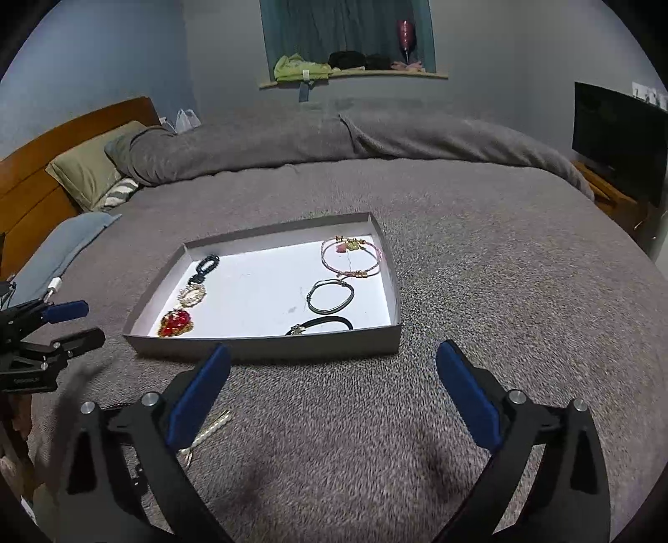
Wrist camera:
Prompt: What's nearer the camera in this picture, the surface at column 325, row 304 or the surface at column 306, row 105?
Response: surface at column 325, row 304

Prompt: Along the camera's optical axis, how much farther is the surface at column 415, row 104 than the surface at column 354, row 359 in cm? Number only.
Response: 79.4

Prompt: Is the surface at column 354, row 370 or is the surface at column 422, row 163 the farther one from the camera?
Response: surface at column 422, row 163

Prompt: Camera distance of the surface at column 461, row 456 in cm? Number only.
Response: 12.0

Prompt: Measure the surface at column 354, row 359 to the surface at column 415, row 104, straight line. (Unit: cm) Number only.
Response: 125.9

Prompt: Now find how far the surface at column 354, row 370 is from the surface at column 306, row 105. (Unit: cm) Number only.
Response: 127.7

Prompt: How far is the surface at column 461, row 456 away from the surface at column 325, row 304 in cm? Number only.
Response: 18.8

